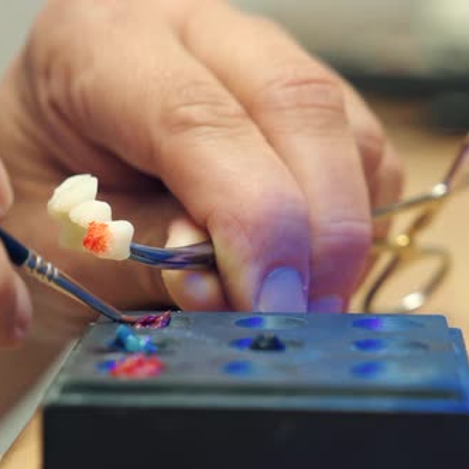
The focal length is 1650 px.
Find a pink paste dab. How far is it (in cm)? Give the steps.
Position in the image: (137, 366)
Edge pixels: (109, 372), (163, 365)
Apparent size = √((163 − 109)² + (372 − 365)²) = 54 px
True size ≈ 1.1 cm
Distance from the camera = focal length × true size / apparent size = 1650 × 1.1 / 54 = 33.6 cm
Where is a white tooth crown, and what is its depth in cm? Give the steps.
Position in the image: (82, 218)
Edge pixels: (58, 187), (123, 259)
Apparent size = √((123 − 58)² + (259 − 187)²) = 97 px
True size ≈ 2.3 cm
Distance from the camera = focal length × true size / apparent size = 1650 × 2.3 / 97 = 39.1 cm
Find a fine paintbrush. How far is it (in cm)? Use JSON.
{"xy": [55, 277], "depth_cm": 36.7}
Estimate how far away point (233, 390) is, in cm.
31.6
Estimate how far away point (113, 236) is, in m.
0.385
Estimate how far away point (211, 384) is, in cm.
31.8
